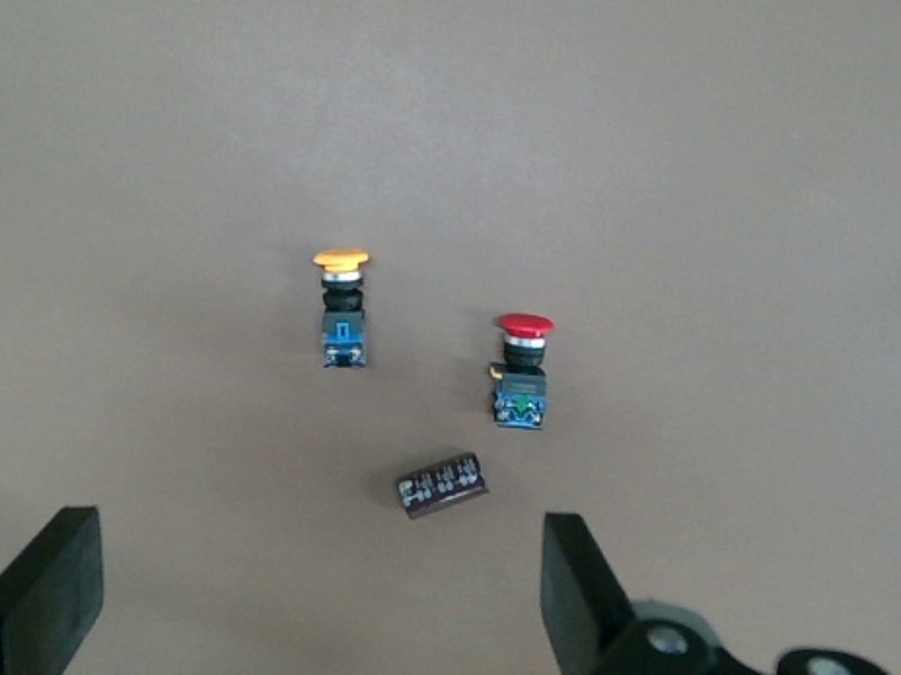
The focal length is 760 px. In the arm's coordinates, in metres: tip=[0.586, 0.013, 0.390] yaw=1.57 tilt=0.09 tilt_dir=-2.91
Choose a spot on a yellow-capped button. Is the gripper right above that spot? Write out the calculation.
Yellow-capped button: at (343, 308)
Where the gripper would land: (370, 323)
Offset right in the picture: about -0.018 m
Offset up in the picture: about 0.014 m
Picture right, in the arm's axes = (cos(yaw), sin(yaw)) = (cos(1.57), sin(1.57)) = (0.001, 1.000)
Picture up, in the arm's axes = (-sin(yaw), cos(yaw)) = (-1.000, 0.001)
Move = offset right * picture right + offset up * picture up = -0.018 * (0.001, 1.000) + 0.014 * (-1.000, 0.001) = (-0.014, -0.018) m
New position = tip + move = (0.586, 0.013) + (-0.014, -0.018) = (0.572, -0.005) m
Distance to move = sqrt((-0.014)^2 + (-0.018)^2) = 0.023 m
Lined up (within 0.02 m)? 0.023 >= 0.02, so no
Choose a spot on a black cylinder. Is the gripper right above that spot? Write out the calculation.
Black cylinder: at (444, 481)
Where the gripper would land: (370, 323)
Offset right in the picture: about 0.052 m
Offset up in the picture: about -0.112 m
Picture right, in the arm's axes = (cos(yaw), sin(yaw)) = (cos(1.57), sin(1.57)) = (0.001, 1.000)
Picture up, in the arm's axes = (-sin(yaw), cos(yaw)) = (-1.000, 0.001)
Move = offset right * picture right + offset up * picture up = 0.052 * (0.001, 1.000) + (-0.112) * (-1.000, 0.001) = (0.112, 0.052) m
New position = tip + move = (0.586, 0.013) + (0.112, 0.052) = (0.698, 0.065) m
Distance to move = sqrt(0.112^2 + 0.052^2) = 0.123 m
Lined up (within 0.02 m)? 0.123 >= 0.02, so no
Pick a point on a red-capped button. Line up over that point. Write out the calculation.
Red-capped button: at (520, 368)
Where the gripper would land: (370, 323)
Offset right in the picture: about 0.107 m
Offset up in the picture: about -0.032 m
Picture right, in the arm's axes = (cos(yaw), sin(yaw)) = (cos(1.57), sin(1.57)) = (0.001, 1.000)
Picture up, in the arm's axes = (-sin(yaw), cos(yaw)) = (-1.000, 0.001)
Move = offset right * picture right + offset up * picture up = 0.107 * (0.001, 1.000) + (-0.032) * (-1.000, 0.001) = (0.032, 0.107) m
New position = tip + move = (0.586, 0.013) + (0.032, 0.107) = (0.618, 0.120) m
Distance to move = sqrt(0.032^2 + 0.107^2) = 0.112 m
Already lined up (within 0.02 m)? 0.112 >= 0.02, so no
